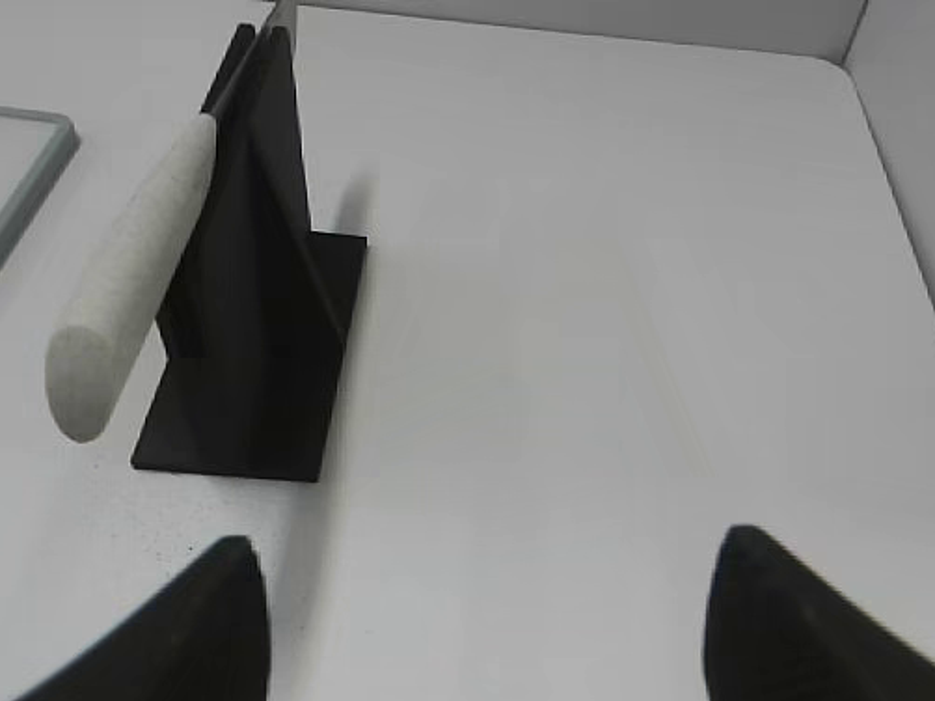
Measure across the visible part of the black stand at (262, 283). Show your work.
True span ~ 16.8 cm
Edges: (222, 474), (297, 117)
Span in pixels = sqrt((297 - 222)**2 + (474 - 117)**2) = 365 px
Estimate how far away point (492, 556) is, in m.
0.377
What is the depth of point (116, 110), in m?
0.546
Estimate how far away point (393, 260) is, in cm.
48.6
